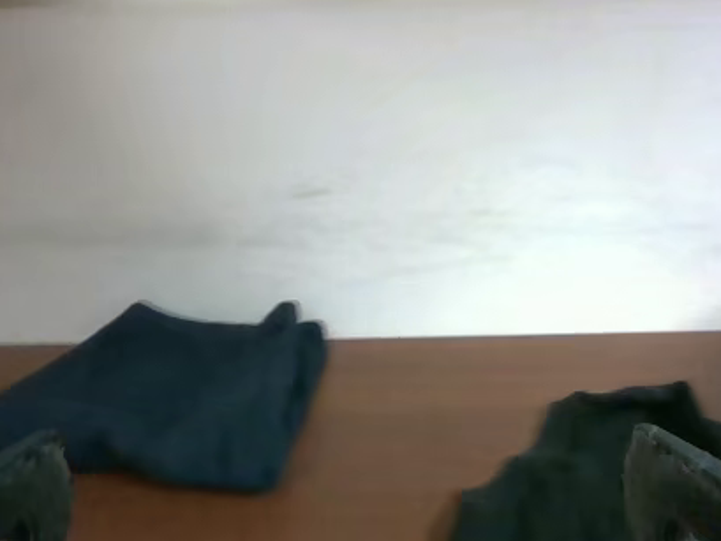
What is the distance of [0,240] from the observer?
62.6 centimetres

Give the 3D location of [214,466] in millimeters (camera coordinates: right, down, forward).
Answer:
(-106, 141, 414)

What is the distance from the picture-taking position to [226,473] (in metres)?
0.412

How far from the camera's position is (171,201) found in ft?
2.010

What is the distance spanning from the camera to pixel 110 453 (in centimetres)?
42.8

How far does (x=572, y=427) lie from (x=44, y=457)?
1.494ft

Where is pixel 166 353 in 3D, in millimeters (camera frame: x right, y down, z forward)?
(-191, 81, 561)

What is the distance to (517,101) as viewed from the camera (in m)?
0.582

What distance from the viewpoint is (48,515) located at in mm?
89

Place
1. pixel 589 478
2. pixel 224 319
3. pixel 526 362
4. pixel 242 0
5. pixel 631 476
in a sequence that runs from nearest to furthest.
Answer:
pixel 631 476 < pixel 589 478 < pixel 242 0 < pixel 526 362 < pixel 224 319

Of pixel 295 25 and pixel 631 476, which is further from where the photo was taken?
pixel 295 25

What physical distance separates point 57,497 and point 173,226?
55.8 centimetres

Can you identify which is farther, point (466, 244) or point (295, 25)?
point (466, 244)

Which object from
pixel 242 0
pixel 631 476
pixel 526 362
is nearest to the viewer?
pixel 631 476

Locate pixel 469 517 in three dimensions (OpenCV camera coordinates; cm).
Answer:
(7.2, 16.3, 38.1)

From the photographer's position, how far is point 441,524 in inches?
15.39

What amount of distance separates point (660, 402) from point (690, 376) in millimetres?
116

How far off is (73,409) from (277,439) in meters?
0.164

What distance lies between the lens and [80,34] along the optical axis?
0.558 m

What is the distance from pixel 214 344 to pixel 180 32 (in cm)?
31.4

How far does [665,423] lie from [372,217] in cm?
33.3

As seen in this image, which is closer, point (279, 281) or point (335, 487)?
point (335, 487)

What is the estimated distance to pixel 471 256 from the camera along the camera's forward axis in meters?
0.637
